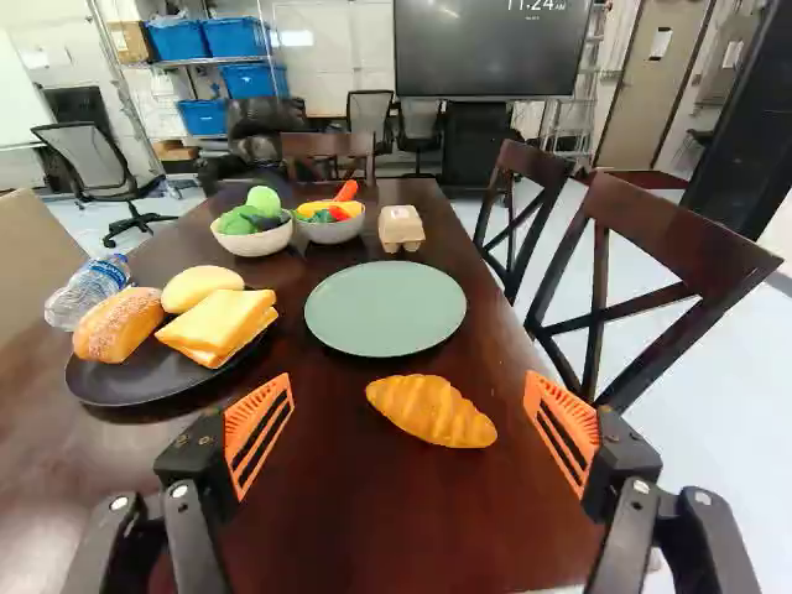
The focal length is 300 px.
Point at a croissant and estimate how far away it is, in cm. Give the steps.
Position in the image: (432, 411)
Edge pixels: (383, 379), (488, 444)
Size in pixels = √((488 - 383)² + (444 - 379)²) = 123 px
Physical size ≈ 12.4 cm
Distance = focal length × physical size / size in pixels = 300 × 12.4 / 123 = 30.2 cm
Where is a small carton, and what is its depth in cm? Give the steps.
Position in the image: (399, 229)
Edge pixels: (377, 230), (423, 227)
Size in pixels = √((423 - 377)² + (230 - 227)²) = 46 px
Physical size ≈ 9.7 cm
Distance = focal length × physical size / size in pixels = 300 × 9.7 / 46 = 63.3 cm
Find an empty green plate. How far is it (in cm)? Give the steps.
Position in the image: (386, 323)
Edge pixels: (304, 316), (465, 302)
Size in pixels = √((465 - 304)² + (316 - 302)²) = 162 px
Physical size ≈ 25.0 cm
Distance = focal length × physical size / size in pixels = 300 × 25.0 / 162 = 46.3 cm
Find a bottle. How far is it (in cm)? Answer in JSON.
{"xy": [83, 292], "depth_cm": 43.6}
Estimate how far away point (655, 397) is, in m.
1.203
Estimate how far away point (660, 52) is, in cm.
334.3
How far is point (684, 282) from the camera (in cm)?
42.3
